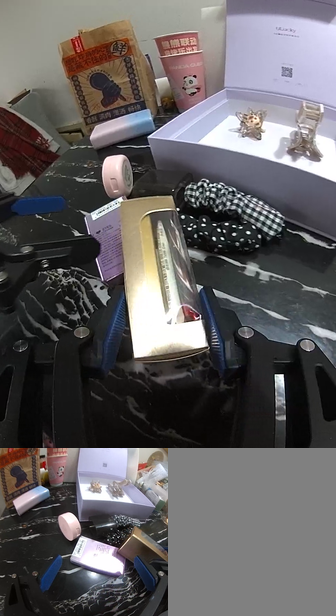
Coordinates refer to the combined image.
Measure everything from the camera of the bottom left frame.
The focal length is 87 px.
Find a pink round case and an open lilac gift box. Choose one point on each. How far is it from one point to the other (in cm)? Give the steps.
Pink round case: at (69, 527), depth ~ 13.1 cm
Open lilac gift box: at (140, 507), depth ~ 20.9 cm
Gap in the image plane ~ 17.0 cm
Depth gap = 20.9 - 13.1 = 7.8 cm
Straight-line distance = sqrt(gap in the image plane**2 + depth gap**2) = sqrt(17.0**2 + 7.8**2) = 18.7 cm
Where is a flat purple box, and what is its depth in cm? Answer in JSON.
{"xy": [97, 558], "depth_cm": 13.6}
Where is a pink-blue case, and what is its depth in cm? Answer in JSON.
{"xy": [31, 499], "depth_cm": 18.1}
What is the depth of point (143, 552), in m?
0.120
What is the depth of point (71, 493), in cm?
27.4
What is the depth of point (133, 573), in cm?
14.4
